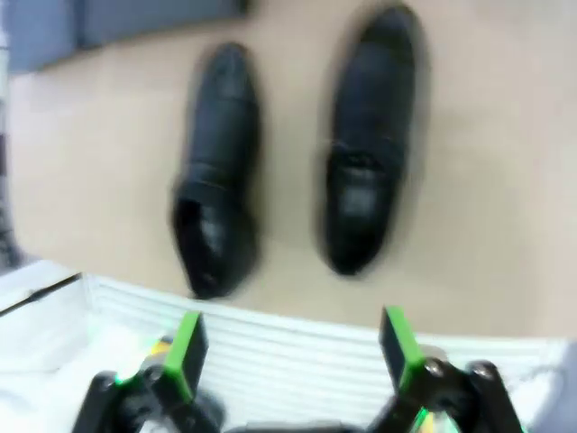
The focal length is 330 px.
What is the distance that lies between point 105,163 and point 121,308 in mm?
395

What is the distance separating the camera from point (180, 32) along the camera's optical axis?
0.342 m

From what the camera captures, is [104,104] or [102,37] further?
[104,104]

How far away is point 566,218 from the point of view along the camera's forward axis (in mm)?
275

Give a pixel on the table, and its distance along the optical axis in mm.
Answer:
(91, 207), 442 mm

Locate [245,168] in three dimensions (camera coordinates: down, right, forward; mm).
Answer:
(-53, -42, 318)

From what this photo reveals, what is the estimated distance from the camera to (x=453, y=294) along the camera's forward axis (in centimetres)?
33.4

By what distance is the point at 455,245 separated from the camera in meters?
0.321

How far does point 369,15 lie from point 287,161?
17.5 cm

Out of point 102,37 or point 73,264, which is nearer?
point 102,37

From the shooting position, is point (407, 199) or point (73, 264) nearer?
point (407, 199)

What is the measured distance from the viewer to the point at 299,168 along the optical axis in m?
0.346

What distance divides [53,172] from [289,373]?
0.565 m

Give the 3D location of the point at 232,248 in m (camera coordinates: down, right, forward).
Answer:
(0.024, -0.052, 0.300)

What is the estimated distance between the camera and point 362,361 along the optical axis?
1.758 feet

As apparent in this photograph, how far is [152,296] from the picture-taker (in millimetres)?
628

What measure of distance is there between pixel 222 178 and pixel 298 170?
0.303 feet

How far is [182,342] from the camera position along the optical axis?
11.5 cm
